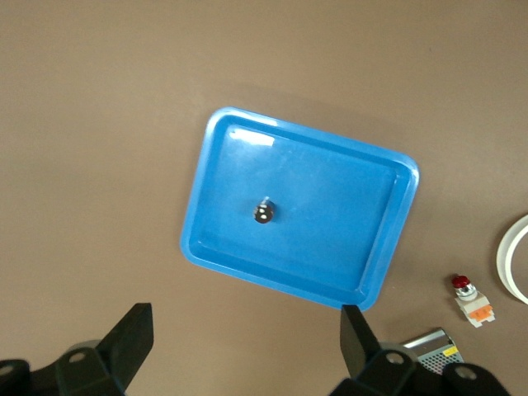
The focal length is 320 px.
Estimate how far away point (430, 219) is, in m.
0.51
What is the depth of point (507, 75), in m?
0.47
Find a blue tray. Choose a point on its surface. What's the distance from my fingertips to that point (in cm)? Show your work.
Where the fingertips would meet: at (246, 322), depth ≈ 16.4 cm
Blue tray: at (341, 191), depth ≈ 52.0 cm
Ahead = object depth - fingertip depth = 52.0 - 16.4 = 35.6 cm
Right of the fingertips ≈ 13.3 cm
Down from the fingertips ≈ -7.8 cm
Straight-line distance = √(ahead² + right² + down²) = √(35.6² + 13.3² + (-7.8)²) = 38.8 cm
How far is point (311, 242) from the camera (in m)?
0.54
